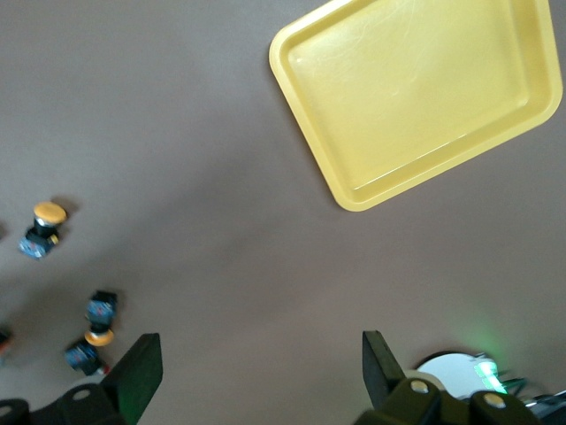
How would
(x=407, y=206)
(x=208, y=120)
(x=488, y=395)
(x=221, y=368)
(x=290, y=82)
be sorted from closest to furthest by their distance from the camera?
(x=488, y=395)
(x=290, y=82)
(x=208, y=120)
(x=407, y=206)
(x=221, y=368)

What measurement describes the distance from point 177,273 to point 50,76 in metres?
0.32

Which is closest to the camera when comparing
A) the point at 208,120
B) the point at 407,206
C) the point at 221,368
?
the point at 208,120

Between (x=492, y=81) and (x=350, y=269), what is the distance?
33.9cm

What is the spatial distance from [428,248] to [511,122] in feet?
0.71

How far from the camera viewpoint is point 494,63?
457 mm

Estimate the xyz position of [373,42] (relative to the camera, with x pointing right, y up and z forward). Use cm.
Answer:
(11.4, 22.1, 44.0)

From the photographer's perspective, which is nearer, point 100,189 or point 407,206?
point 100,189

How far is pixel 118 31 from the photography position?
1.368ft

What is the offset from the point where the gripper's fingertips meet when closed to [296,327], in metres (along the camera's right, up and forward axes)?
(0.031, -0.138, 0.435)

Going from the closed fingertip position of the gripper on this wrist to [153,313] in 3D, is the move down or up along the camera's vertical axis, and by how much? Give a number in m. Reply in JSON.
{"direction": "down", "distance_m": 0.108}

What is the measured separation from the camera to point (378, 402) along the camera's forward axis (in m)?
0.12

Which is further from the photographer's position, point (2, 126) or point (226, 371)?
point (226, 371)

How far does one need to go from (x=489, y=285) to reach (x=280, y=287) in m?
0.36

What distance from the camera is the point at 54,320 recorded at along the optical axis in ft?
1.85

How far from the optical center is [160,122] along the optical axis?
0.46 meters

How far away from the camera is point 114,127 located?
0.46m

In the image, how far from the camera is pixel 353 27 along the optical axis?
0.43 meters

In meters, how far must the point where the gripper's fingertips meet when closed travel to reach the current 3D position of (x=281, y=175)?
0.35

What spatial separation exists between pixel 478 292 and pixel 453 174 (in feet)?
0.76

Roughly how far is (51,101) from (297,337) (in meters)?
0.52

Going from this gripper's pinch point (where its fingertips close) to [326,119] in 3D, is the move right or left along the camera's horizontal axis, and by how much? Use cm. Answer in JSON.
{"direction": "right", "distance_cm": 6.8}

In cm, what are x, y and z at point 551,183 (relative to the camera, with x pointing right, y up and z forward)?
(41.4, 4.7, 52.7)

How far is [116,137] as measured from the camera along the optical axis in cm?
46.4

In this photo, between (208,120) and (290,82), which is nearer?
(290,82)

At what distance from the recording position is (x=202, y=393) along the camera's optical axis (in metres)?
0.64

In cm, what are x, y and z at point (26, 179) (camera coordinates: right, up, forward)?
(-36.4, 4.9, 47.6)
